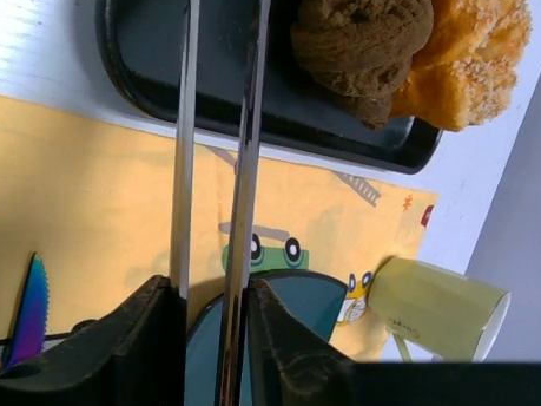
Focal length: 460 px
[INFO] distance camera to the orange bun @ <469, 31>: 26.3 cm.
[INFO] the pale yellow cup @ <435, 302> compared to the brown lumpy pastry @ <362, 19>, nearer: The brown lumpy pastry.
[INFO] camera range to the spot at pixel <497, 196>: 78.7 cm.
[INFO] true distance the pale yellow cup @ <435, 302> to the spot at pixel <241, 96>: 28.5 cm.
[INFO] sensor-to-spot at pixel <331, 295> distance: 36.9 cm.
[INFO] depth reading for the spot at pixel <81, 96>: 18.6 cm.
[INFO] depth margin the spot at pixel <241, 96> over the spot at pixel <113, 404>: 18.7 cm.
